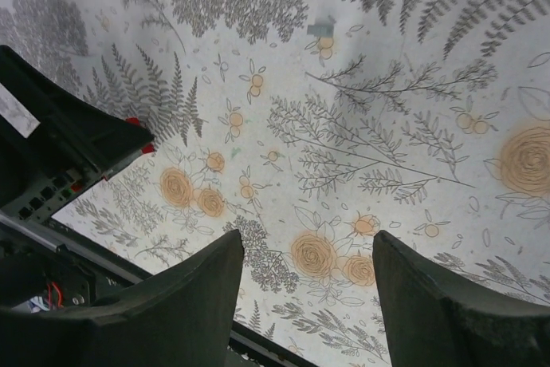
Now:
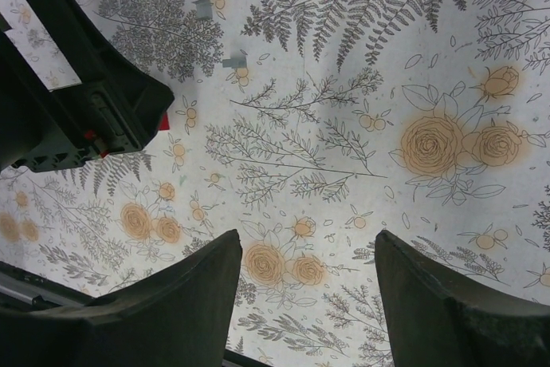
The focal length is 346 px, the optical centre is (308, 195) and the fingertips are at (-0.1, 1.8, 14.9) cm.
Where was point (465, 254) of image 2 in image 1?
[547, 284]
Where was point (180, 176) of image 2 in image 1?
[233, 148]
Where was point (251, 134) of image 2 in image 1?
[324, 114]
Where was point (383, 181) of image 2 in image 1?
[470, 191]
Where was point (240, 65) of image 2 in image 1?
[325, 34]
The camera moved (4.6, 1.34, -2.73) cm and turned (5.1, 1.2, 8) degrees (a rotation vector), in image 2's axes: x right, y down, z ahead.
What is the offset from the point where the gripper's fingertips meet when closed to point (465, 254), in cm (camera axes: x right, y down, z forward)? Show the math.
In image 1: (547, 284)
Lens distortion: small
With the camera's turn undone = (547, 284) rotated by (-5.1, -1.2, -8) degrees = (554, 282)
Shift in x = 554 - 465 = 89 px
Pixels from centre = 554 - 308 = 246 px
Depth = (focal length * move right - pixels from centre * move ahead) / shift = (346 * 4.6 - 246 * (-2.73)) / 89 = (1591.6 - (-671.58)) / 89 = 2263.18 / 89 = 25.4 cm
Right of the camera = (x - centre x) * depth / focal length = (465 - 308) * 25.4 / 346 = 11.5 cm
Down from the camera = (y - centre y) * depth / focal length = (254 - 195) * 25.4 / 346 = 4.3 cm
From the fingertips = (right, down, depth) - fingertips = (11.5, 4.3, 25.4) - (-0.1, 1.8, 14.9) = (11.6, 2.5, 10.5) cm
If I closed now, would that point be between the fingertips? no
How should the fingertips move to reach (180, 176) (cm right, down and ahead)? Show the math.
In image 1: (233, 148)
Lens distortion: small
With the camera's turn undone = (233, 148) rotated by (-5.1, -1.2, -8) degrees = (222, 190)
Shift in x = 222 - 180 = 42 px
Pixels from centre = 222 - 308 = -86 px
Depth = (focal length * move right - pixels from centre * move ahead) / shift = (346 * 4.6 - (-86) * (-2.73)) / 42 = (1591.6 - 234.78) / 42 = 1356.82 / 42 = 32.3 cm
Right of the camera = (x - centre x) * depth / focal length = (180 - 308) * 32.3 / 346 = -11.9 cm
Down from the camera = (y - centre y) * depth / focal length = (176 - 195) * 32.3 / 346 = -1.8 cm
From the fingertips = (right, down, depth) - fingertips = (-11.9, -1.8, 32.3) - (-0.1, 1.8, 14.9) = (-11.8, -3.6, 17.4) cm
If I closed now, would that point be between the fingertips? no
